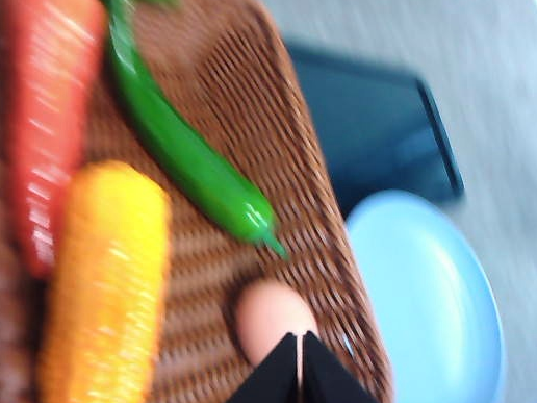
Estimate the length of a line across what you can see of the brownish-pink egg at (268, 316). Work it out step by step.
Physical span: about 4.2 cm
Edges: (237, 332), (303, 299)
Span in the image = sqrt((303 - 237)^2 + (332 - 299)^2) = 74 px
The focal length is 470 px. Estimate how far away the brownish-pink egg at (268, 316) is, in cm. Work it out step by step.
Distance = focal length * physical span / span in the image = 470 * 4.2 / 74 = 26.7 cm
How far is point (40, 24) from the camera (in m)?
0.213
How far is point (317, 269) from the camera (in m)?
0.290
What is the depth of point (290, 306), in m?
0.264
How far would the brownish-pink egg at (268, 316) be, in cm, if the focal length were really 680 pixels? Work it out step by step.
Distance = focal length * physical span / span in the image = 680 * 4.2 / 74 = 38.6 cm
